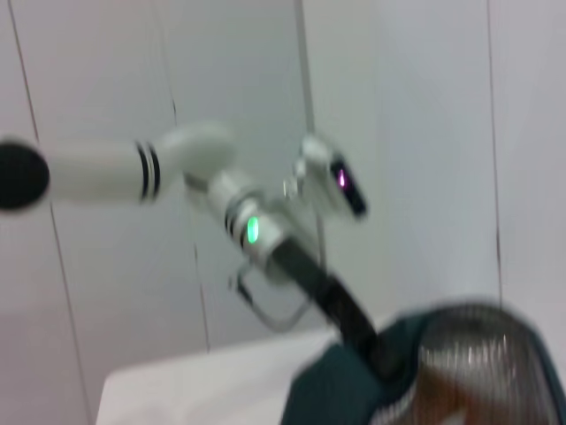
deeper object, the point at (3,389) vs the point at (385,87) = the point at (3,389)
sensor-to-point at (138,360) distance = 165 centimetres
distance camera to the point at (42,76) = 143 centimetres
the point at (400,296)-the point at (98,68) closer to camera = the point at (400,296)
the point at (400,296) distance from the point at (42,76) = 108 centimetres
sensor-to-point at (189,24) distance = 143 centimetres
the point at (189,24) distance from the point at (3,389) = 120 centimetres
